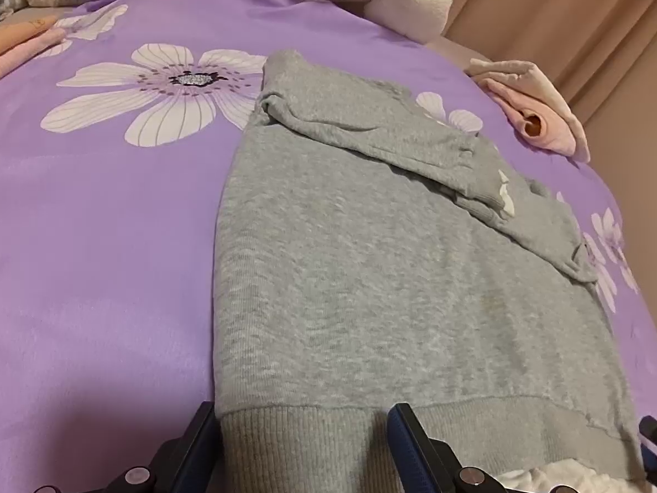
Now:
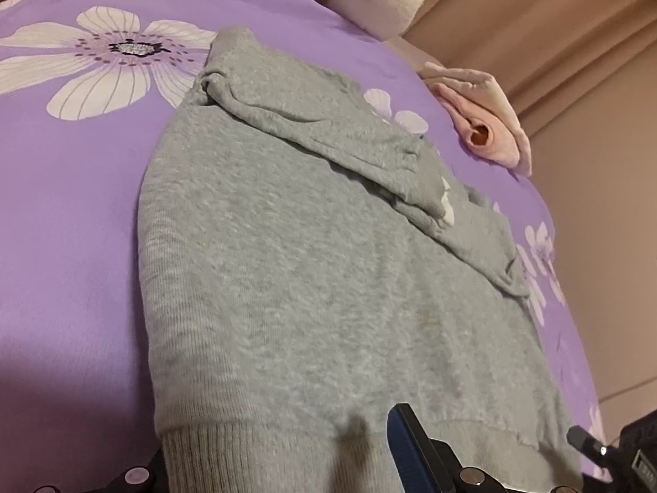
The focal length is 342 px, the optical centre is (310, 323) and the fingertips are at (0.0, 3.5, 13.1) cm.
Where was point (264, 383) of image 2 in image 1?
[337, 357]
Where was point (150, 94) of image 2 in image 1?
[217, 119]
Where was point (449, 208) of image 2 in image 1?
[509, 199]
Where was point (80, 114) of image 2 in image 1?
[157, 141]
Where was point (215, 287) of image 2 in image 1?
[292, 279]
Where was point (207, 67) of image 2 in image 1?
[264, 90]
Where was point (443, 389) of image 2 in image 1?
[509, 366]
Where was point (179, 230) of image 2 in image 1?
[257, 236]
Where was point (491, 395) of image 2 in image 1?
[559, 374]
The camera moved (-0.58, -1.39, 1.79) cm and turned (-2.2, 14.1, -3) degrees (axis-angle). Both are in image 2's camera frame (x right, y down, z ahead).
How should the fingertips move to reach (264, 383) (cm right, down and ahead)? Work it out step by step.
Match in image 1: (337, 357)
Lens distortion: small
Without the rotation = (337, 357) rotated by (2.2, -14.1, 3) degrees = (251, 343)
Shift in y = 343 - 383 = -40 px
Pixels from centre = 343 - 323 = 20 px
Depth = (focal length × move down - pixels from centre × move ahead) / shift = (342 × (-1.39) - 20 × 1.79) / (-40) = (-475.38 - 35.8) / (-40) = -511.18 / (-40) = 12.8 cm
Right of the camera = (x - centre x) × depth / focal length = (264 - 310) × 12.8 / 342 = -1.7 cm
Down from the camera = (y - centre y) × depth / focal length = (383 - 323) × 12.8 / 342 = 2.2 cm
From the fingertips = (right, down, depth) - fingertips = (-1.7, 2.2, 12.8) - (0.0, 3.5, 13.1) = (-1.7, -1.3, -0.3) cm
Between the fingers? maybe
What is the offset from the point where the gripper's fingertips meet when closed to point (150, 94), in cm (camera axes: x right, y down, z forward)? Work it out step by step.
Match in image 1: (217, 119)
Lens distortion: too large to triangulate
Depth by eye ≈ 16.6 cm
Right of the camera ≈ -10.4 cm
Down from the camera ≈ -14.8 cm
From the fingertips = (right, down, depth) - fingertips = (-10.4, -14.8, 16.6) - (0.0, 3.5, 13.1) = (-10.4, -18.3, 3.5) cm
Between the fingers? no
